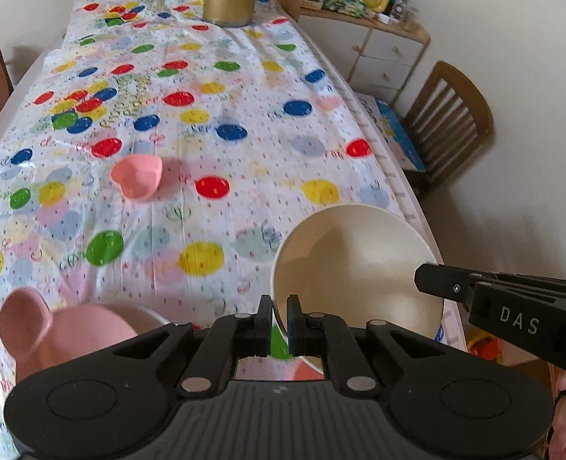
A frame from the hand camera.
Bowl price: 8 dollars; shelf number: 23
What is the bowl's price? 8 dollars
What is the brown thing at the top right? A wooden chair
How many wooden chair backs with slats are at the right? One
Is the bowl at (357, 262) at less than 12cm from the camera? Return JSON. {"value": false}
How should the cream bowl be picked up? Grip it gently by the rim
